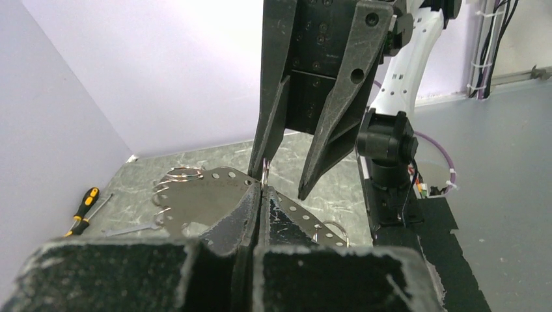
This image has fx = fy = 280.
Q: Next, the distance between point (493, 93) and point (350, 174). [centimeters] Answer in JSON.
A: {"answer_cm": 41.1}
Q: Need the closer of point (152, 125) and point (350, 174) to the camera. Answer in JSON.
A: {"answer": "point (350, 174)"}
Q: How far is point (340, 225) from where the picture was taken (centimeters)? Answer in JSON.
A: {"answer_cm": 48.7}
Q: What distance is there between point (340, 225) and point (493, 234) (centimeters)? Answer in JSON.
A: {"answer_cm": 22.0}
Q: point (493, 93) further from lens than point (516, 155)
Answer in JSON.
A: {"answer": true}
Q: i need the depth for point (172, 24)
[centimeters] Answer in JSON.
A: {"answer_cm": 66.4}
